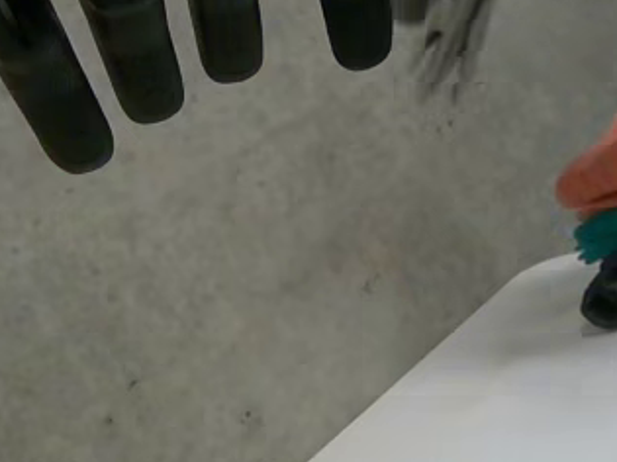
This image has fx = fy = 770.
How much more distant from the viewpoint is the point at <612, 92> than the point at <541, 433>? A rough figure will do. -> About 61 cm
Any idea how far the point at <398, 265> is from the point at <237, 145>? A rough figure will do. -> About 23 cm
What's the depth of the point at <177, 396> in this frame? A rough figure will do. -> About 71 cm
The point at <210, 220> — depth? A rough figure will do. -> About 77 cm
